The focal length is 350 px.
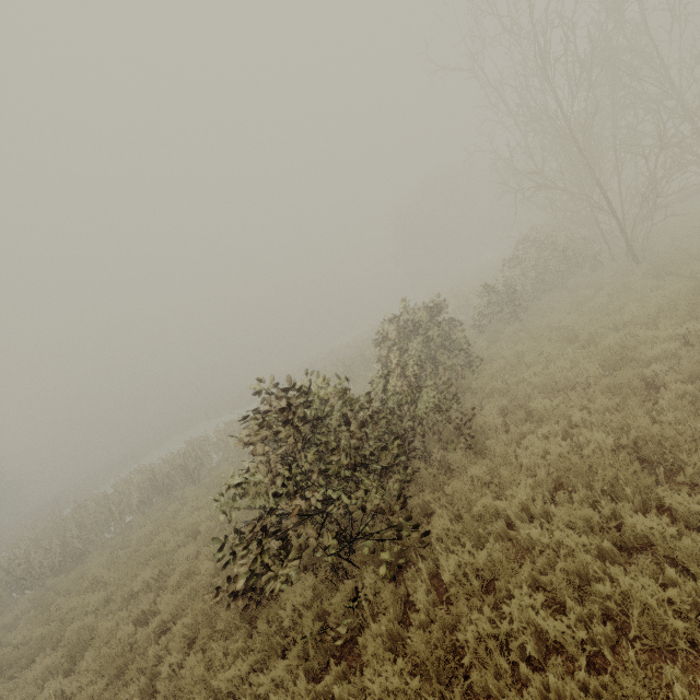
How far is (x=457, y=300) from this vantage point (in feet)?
75.0

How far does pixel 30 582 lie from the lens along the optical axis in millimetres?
14281

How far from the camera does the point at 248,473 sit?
19.3ft

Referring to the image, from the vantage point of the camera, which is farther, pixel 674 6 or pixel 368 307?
pixel 368 307

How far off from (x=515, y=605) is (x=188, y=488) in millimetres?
15284

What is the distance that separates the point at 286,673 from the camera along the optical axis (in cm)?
471

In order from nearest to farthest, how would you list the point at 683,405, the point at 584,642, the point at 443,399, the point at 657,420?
1. the point at 584,642
2. the point at 683,405
3. the point at 657,420
4. the point at 443,399

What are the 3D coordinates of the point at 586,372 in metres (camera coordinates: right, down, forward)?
(5.65, 0.53, 8.34)

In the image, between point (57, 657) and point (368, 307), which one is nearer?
point (57, 657)

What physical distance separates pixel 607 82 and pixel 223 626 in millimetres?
22906

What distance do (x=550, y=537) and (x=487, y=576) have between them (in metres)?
1.09

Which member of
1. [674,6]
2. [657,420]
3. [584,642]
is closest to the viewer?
[584,642]

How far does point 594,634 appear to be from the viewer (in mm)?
3541

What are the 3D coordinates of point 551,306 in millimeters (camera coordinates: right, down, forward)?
(8648, -1852, 15000)

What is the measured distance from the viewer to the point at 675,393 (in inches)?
243

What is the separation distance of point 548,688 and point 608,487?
8.31 feet

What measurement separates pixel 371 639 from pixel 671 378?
6.99 m

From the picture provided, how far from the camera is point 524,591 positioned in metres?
4.01

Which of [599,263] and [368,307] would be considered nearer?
[599,263]

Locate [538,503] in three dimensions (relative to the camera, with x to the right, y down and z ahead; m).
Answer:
(2.86, 2.33, 5.30)
